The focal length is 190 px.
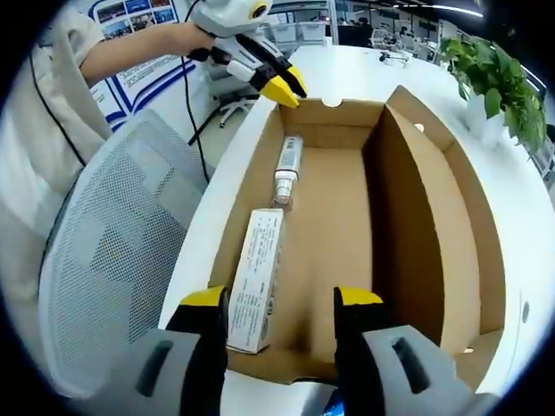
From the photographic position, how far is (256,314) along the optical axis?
0.379ft

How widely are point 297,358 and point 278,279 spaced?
0.285ft

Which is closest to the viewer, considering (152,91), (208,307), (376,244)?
(208,307)

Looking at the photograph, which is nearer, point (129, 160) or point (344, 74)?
point (129, 160)

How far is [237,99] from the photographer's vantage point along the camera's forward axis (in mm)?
1964

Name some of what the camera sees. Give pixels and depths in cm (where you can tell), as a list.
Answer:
- grey mesh chair (110,263)
- long white carton (257,277): 13.1 cm
- small white tube (286,165): 23.6 cm

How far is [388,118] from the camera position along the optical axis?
189 mm

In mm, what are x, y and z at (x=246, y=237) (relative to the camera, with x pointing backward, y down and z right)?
(-150, 24, -25)

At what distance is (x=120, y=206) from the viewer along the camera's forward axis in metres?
0.191

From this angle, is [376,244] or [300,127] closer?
[376,244]

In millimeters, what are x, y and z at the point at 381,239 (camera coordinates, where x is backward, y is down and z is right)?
(-188, 36, 118)

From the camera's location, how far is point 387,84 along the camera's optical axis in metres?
0.432

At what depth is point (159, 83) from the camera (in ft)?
3.692

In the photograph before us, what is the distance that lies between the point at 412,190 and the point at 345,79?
1.733 feet

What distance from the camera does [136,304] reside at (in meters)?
0.189

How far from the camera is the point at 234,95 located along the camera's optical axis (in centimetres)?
193.5

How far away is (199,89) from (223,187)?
6.595 ft

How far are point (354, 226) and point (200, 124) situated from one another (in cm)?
216.4
